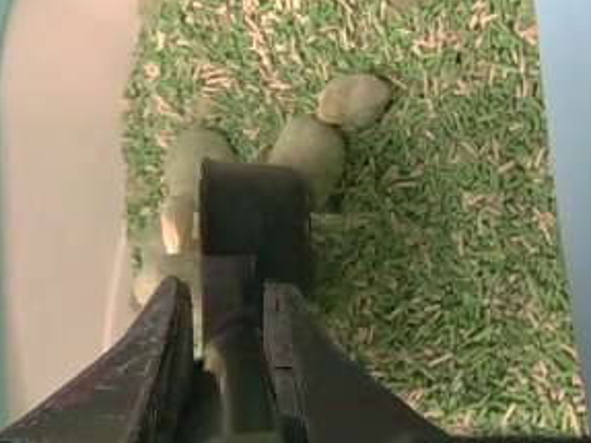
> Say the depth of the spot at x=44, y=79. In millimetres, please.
The spot at x=44, y=79 sits about 336 mm away.
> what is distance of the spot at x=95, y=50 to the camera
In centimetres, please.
The depth is 34.5 cm.
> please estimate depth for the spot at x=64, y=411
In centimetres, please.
That's 8.7 cm.
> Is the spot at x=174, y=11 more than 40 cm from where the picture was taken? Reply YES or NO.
NO
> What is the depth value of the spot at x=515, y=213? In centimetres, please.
23.7 cm from the camera.
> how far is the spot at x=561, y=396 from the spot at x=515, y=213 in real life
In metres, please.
About 0.052 m.
